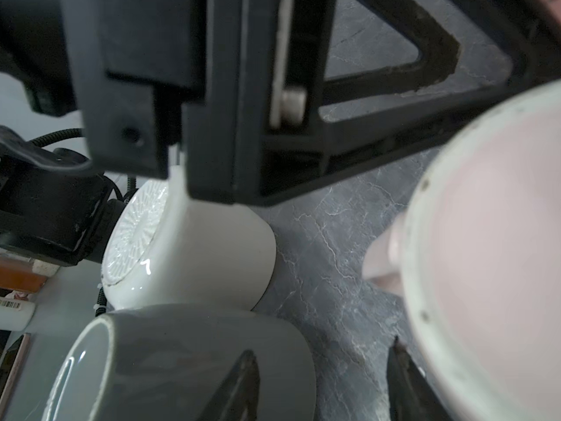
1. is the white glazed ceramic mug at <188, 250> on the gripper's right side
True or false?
False.
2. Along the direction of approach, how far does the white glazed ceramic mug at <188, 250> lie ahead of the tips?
Around 78 mm to go.
